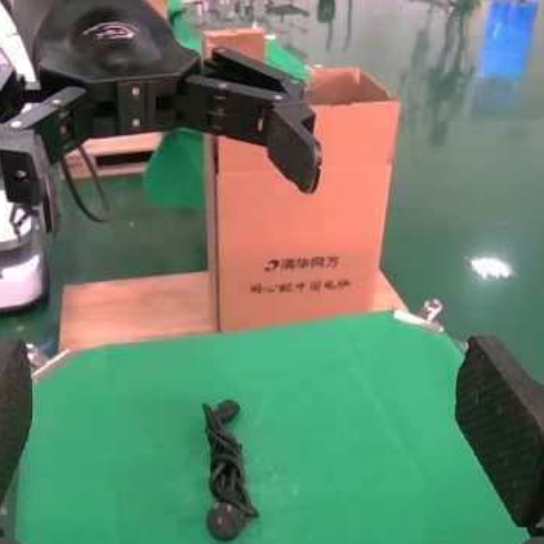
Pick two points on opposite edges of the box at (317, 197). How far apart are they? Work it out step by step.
Real size ~ 40.6 cm
Endpoints: (207, 201), (387, 196)
Size in pixels = sqrt((387 - 207)**2 + (201 - 196)**2) = 180 px
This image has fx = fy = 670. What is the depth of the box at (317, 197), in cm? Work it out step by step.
Depth = focal length * real size / size in pixels = 670 * 40.6 / 180 = 151.1 cm
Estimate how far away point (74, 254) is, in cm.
264.4
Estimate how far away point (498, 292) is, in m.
2.137
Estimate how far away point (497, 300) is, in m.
2.106
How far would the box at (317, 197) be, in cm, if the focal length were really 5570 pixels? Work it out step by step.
Depth = focal length * real size / size in pixels = 5570 * 40.6 / 180 = 1256.3 cm
